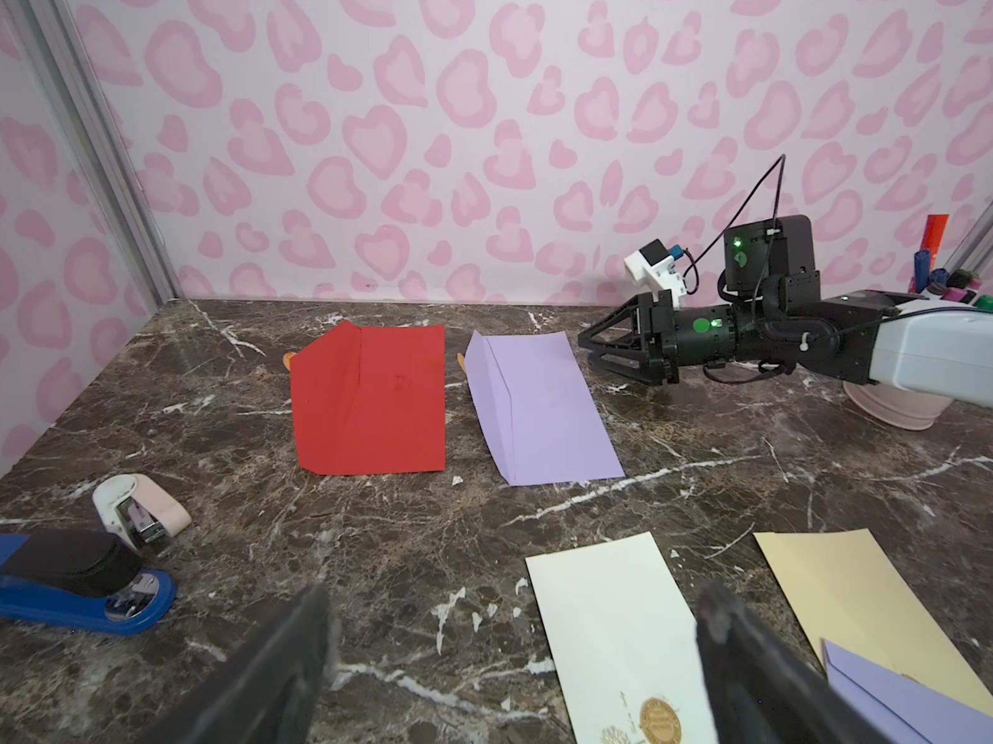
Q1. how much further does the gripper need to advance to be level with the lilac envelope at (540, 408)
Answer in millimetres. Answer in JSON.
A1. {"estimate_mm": 318}

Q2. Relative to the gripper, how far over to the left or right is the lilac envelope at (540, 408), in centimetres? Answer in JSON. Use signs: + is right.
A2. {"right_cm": 3.2}

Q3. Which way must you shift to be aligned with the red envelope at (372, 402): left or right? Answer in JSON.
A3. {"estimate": "left"}

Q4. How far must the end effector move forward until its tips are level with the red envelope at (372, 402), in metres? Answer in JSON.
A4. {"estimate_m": 0.308}

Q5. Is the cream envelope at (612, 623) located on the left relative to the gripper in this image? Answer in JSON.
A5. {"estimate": false}

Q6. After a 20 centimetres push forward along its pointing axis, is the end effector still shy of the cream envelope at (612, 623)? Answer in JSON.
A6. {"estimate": false}

